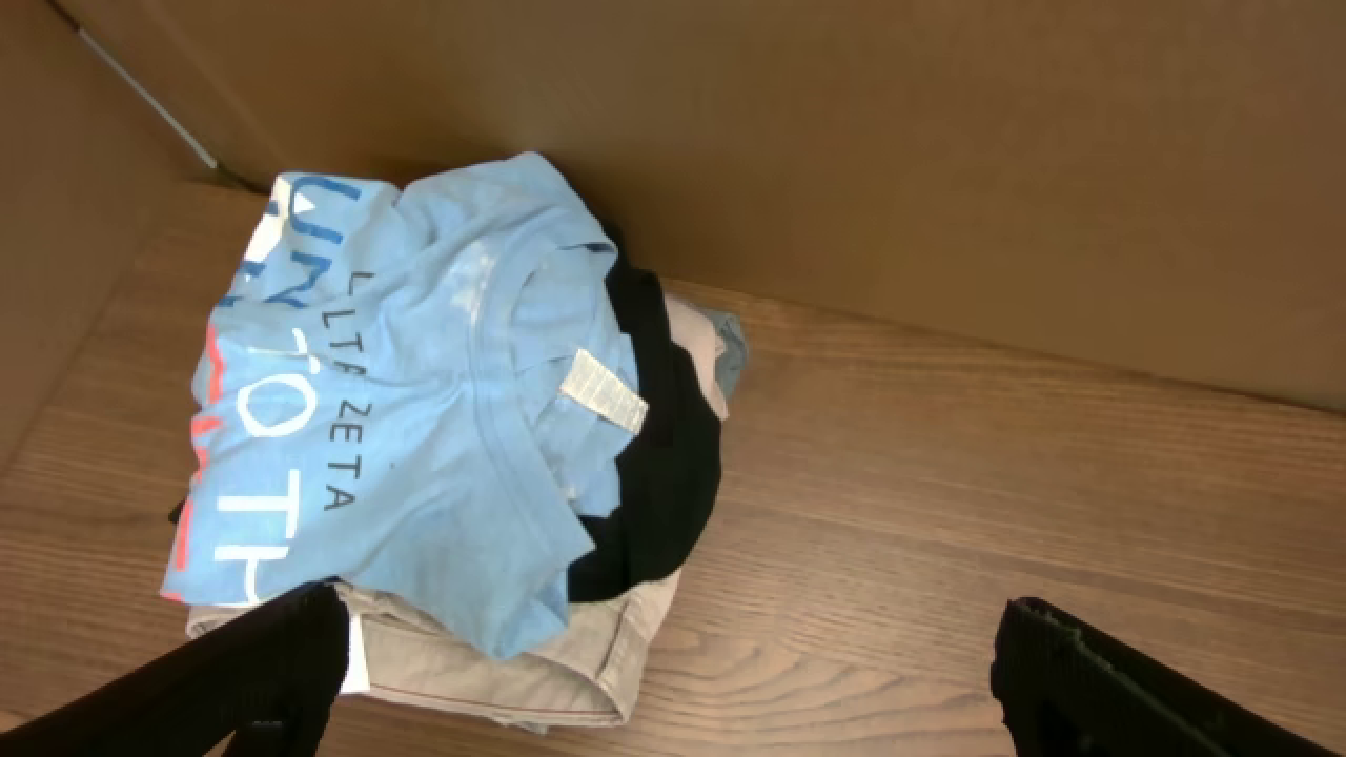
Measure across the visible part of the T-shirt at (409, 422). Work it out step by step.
Real span ≈ 22.5 cm
Edges: (380, 589), (453, 171)
Span in pixels = √((453 − 380)² + (589 − 171)²) = 424 px
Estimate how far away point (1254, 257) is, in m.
0.376
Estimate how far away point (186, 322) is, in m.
0.504
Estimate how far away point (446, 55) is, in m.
0.349
